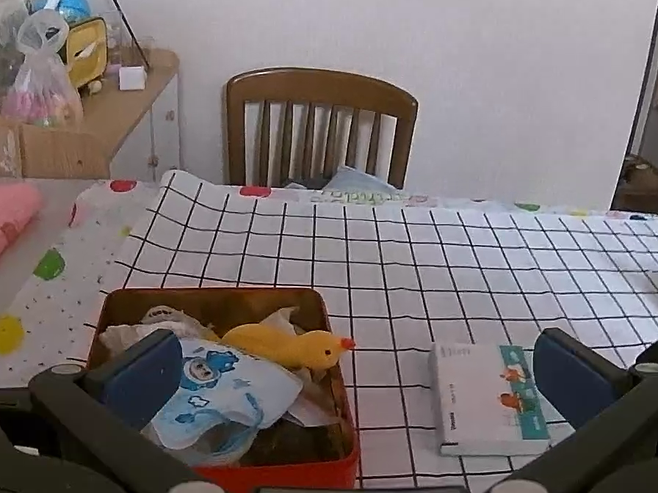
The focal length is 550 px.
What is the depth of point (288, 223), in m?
0.67
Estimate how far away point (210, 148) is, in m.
1.38
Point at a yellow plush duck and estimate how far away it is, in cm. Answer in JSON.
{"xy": [306, 345], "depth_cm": 37.3}
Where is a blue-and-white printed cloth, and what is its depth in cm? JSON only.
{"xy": [218, 393], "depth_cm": 31.9}
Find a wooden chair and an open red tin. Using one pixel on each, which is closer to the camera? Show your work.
Wooden chair: at (321, 124), depth ≈ 133.4 cm
Open red tin: at (284, 474), depth ≈ 29.1 cm
Comparison: 29.1 < 133.4
Closer: open red tin
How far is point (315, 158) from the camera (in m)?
1.36
